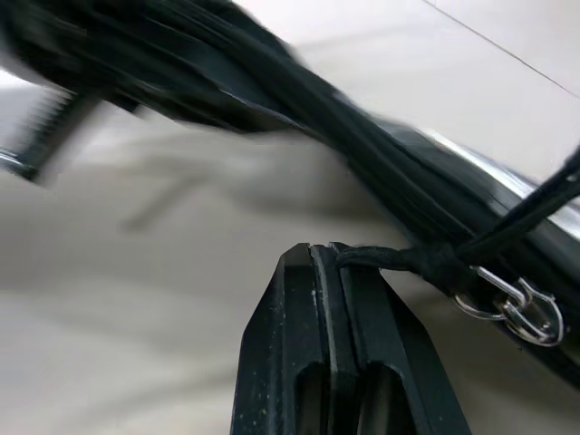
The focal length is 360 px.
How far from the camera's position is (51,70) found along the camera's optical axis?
0.357 feet

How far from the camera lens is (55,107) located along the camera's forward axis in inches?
4.23

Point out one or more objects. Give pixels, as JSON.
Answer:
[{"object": "small metal ring", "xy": [518, 305]}]

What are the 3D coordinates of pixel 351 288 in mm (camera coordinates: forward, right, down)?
(69, 13, 14)

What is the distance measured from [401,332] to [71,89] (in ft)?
0.370

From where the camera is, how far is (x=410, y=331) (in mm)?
64

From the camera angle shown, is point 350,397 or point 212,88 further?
point 212,88

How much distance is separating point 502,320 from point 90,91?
0.409ft

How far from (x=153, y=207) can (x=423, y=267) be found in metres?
0.134

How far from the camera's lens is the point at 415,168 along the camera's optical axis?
0.262ft

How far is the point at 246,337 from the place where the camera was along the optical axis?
64 mm

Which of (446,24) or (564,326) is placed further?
(446,24)

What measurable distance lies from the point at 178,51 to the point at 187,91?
0.034 feet

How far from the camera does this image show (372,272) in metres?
0.073

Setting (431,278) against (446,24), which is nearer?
(431,278)

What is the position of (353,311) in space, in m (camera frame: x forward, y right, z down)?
(0.064, 0.012, 0.017)

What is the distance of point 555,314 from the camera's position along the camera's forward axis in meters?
0.069

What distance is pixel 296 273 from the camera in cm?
7.3
